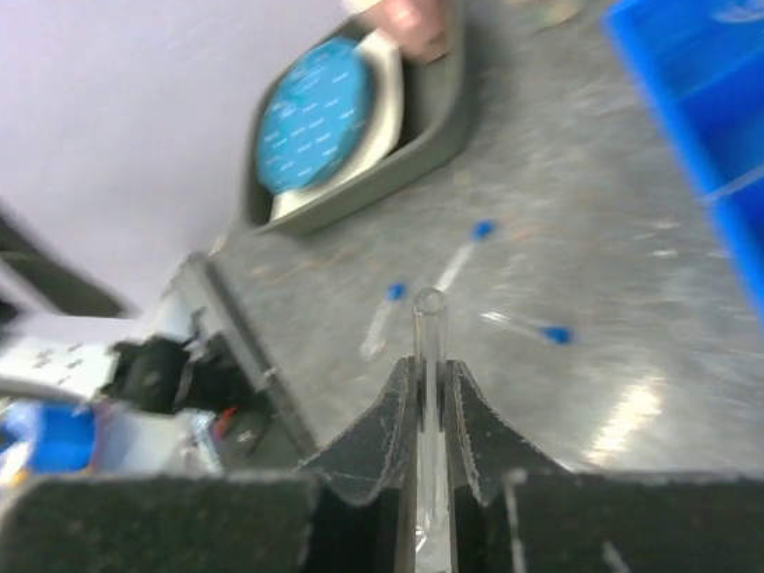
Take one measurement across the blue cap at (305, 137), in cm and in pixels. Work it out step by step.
True span: about 19.8 cm
Endpoints: (279, 192), (353, 43)
Apparent span = sqrt((353 - 279)^2 + (192 - 43)^2) = 166 px
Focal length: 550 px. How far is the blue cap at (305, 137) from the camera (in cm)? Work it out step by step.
Depth = focal length * true span / apparent span = 550 * 19.8 / 166 = 65.6 cm
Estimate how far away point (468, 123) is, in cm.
55.9
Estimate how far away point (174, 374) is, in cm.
59.9
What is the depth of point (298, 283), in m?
0.687
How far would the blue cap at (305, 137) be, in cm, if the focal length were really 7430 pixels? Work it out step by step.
Depth = focal length * true span / apparent span = 7430 * 19.8 / 166 = 886.2 cm
